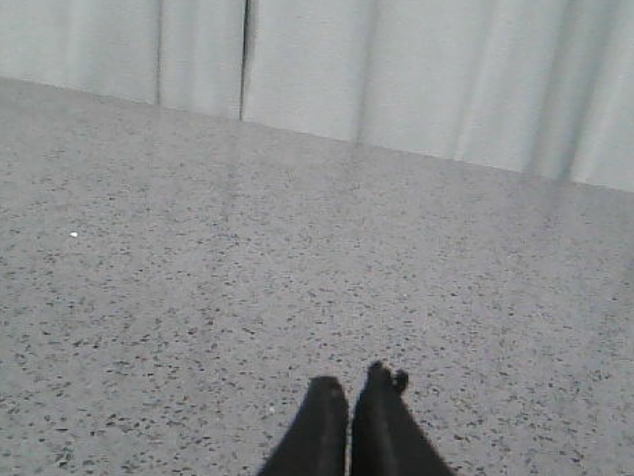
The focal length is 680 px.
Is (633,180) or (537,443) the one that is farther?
(633,180)

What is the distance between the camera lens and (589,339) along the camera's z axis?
34.9 cm

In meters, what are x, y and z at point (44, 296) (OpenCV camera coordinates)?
(-0.119, 0.026, 0.309)

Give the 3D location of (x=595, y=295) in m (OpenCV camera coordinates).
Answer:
(0.167, 0.034, 0.401)

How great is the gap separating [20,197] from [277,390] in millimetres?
215

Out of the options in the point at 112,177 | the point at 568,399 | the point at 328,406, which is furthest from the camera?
the point at 112,177

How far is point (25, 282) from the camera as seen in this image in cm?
31.8

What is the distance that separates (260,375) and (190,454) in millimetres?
52

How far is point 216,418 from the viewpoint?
0.826 ft

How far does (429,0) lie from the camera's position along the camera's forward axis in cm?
56.7

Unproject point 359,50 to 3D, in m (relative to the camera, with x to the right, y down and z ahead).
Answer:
(0.036, -0.160, 0.580)

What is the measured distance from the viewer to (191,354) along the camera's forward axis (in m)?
0.286

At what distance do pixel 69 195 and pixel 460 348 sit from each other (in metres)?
0.243

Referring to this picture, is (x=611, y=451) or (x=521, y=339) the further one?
(x=521, y=339)

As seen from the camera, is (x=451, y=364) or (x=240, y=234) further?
(x=240, y=234)

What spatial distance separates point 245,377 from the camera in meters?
0.276

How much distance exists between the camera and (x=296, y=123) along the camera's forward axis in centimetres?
60.6

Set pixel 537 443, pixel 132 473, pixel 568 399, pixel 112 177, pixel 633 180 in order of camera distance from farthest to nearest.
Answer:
pixel 633 180 > pixel 112 177 > pixel 568 399 > pixel 537 443 > pixel 132 473

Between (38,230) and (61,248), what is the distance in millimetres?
23

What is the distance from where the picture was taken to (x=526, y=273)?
41.5 cm

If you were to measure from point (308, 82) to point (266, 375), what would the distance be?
0.364 meters

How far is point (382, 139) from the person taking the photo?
2.043 ft

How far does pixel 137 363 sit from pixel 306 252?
0.459 feet
